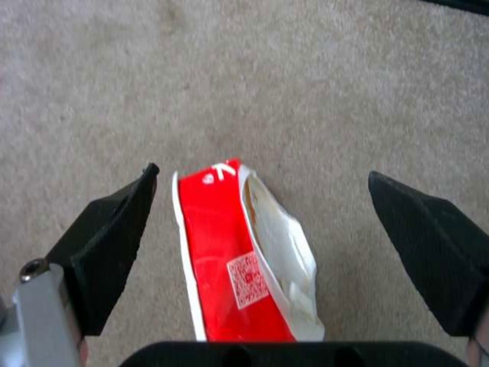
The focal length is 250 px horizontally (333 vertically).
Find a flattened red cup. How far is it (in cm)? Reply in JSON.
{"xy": [229, 254], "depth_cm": 16.9}
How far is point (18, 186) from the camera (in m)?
0.215
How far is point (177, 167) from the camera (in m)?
0.220
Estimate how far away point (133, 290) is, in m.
0.183
